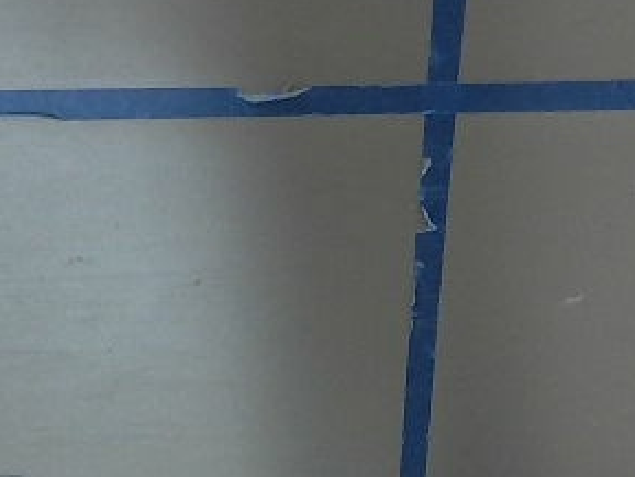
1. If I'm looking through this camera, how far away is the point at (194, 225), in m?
0.335
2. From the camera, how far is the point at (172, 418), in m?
0.367
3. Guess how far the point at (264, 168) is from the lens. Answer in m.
0.329
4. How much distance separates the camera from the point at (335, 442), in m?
0.377
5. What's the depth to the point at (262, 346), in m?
0.357
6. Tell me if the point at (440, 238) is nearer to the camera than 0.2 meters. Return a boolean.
False
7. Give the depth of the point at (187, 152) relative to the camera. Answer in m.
0.324
